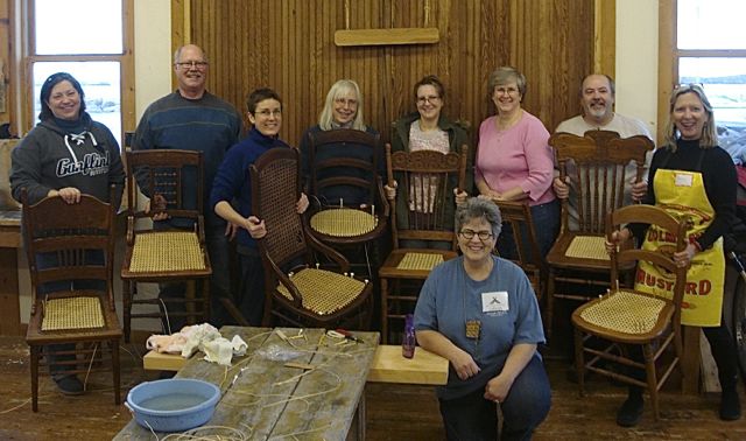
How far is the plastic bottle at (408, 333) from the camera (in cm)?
284.2
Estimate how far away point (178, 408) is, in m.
2.166
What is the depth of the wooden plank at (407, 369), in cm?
273.4
